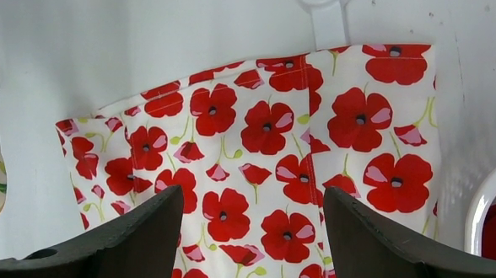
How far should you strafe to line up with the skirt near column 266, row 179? It comes to 2.6 centimeters right.
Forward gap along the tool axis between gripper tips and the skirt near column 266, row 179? Something like 12.9 centimeters.
